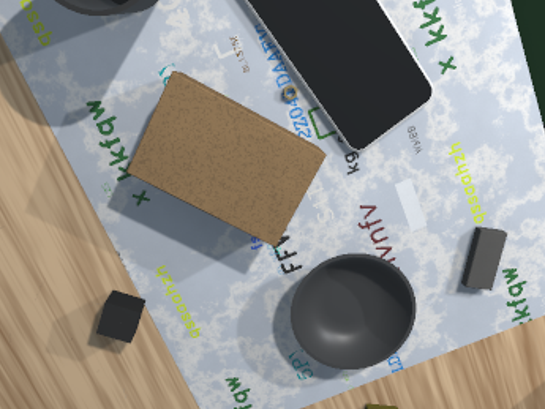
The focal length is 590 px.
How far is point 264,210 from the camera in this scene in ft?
1.344

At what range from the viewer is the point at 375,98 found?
437mm

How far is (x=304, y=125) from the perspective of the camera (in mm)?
447

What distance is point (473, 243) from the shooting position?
1.532ft

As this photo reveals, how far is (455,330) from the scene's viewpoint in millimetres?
487

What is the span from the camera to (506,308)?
19.07 inches

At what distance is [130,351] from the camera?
1.580 feet

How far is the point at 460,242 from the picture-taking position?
47.1cm

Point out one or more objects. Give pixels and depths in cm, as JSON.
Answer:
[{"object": "bowl", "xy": [353, 311], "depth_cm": 47.6}, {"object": "block", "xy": [120, 316], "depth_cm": 44.5}, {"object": "phone", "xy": [332, 30], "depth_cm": 42.7}, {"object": "box", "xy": [225, 158], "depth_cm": 40.1}]
